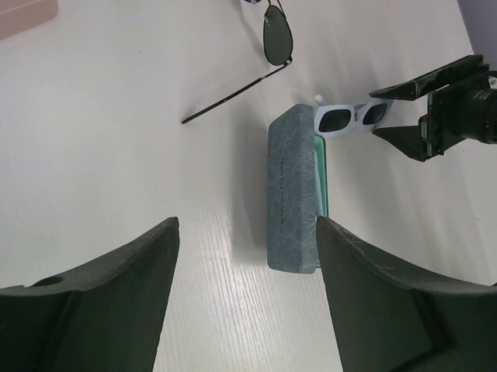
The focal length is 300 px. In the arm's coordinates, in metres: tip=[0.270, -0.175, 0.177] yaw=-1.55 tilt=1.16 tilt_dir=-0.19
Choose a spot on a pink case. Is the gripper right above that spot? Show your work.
Pink case: pixel (19, 15)
Going straight down, the gripper lands at: (178, 241)
Gap right in the picture ≈ -0.145 m
Gap up in the picture ≈ 0.183 m
Picture right, in the arm's axes = (cos(yaw), sin(yaw)) = (cos(-1.55), sin(-1.55)) = (0.021, -1.000)
Picture up, in the arm's axes = (-sin(yaw), cos(yaw)) = (1.000, 0.021)
Move = gap right × picture right + gap up × picture up = -0.145 × (0.021, -1.000) + 0.183 × (1.000, 0.021) = (0.180, 0.149) m
Target = tip + move = (0.270, -0.175) + (0.180, 0.149) = (0.450, -0.026) m
Length of the move = √(0.180² + 0.149²) = 0.234 m
Lined up (within 0.02 m)? 0.234 ≥ 0.02, so no
